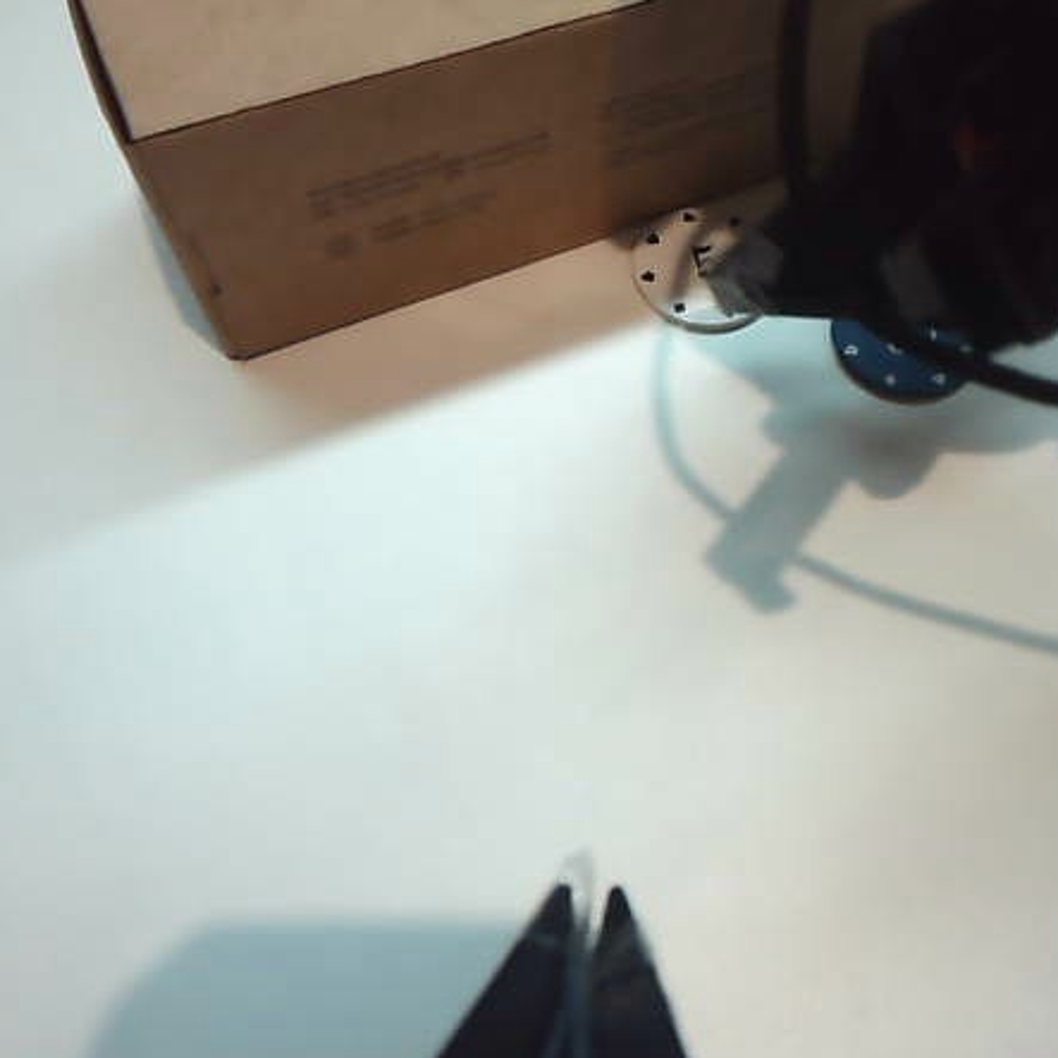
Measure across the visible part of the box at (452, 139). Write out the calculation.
Actual span ≈ 15.0 cm
Opposite edges: (120, 139), (772, 139)
Apparent span = 772 − 120 = 652 px
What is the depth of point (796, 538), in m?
0.24
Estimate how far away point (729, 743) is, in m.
0.22
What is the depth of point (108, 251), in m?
0.27
